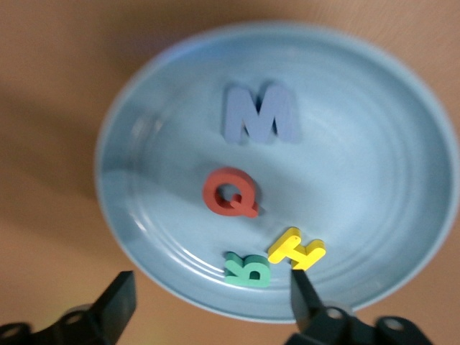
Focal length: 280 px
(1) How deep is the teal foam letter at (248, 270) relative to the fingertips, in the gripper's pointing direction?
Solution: About 3.5cm
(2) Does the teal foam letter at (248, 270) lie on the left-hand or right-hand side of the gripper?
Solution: Right
